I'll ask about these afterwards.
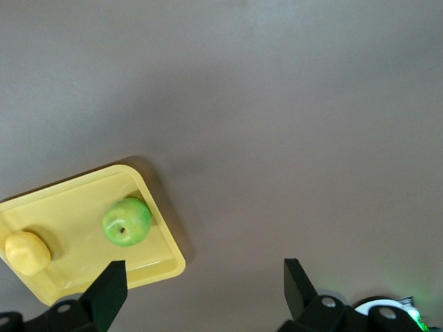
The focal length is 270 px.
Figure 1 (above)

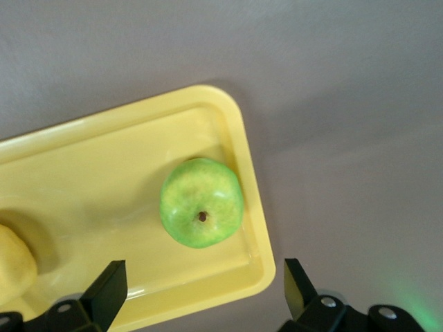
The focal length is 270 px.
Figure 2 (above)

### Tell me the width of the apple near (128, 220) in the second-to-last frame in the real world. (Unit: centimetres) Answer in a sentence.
To fit around the apple near (128, 220) in the second-to-last frame, the fingers should spread 8.2 cm.

